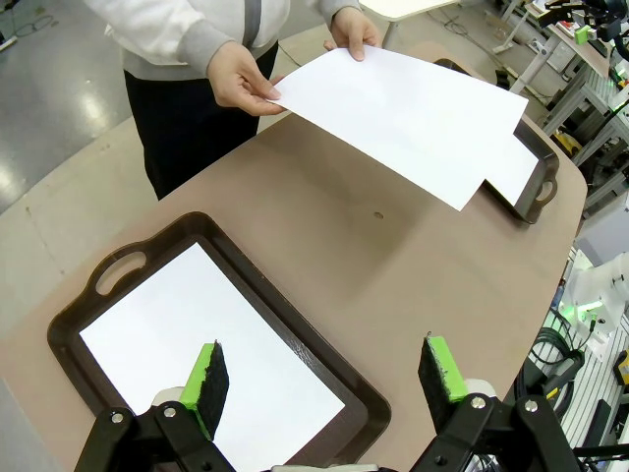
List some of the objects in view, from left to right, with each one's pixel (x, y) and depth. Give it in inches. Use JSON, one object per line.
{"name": "brown plastic tray", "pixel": [366, 414], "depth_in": 16.8}
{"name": "brown plastic tray", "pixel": [528, 207], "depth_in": 25.1}

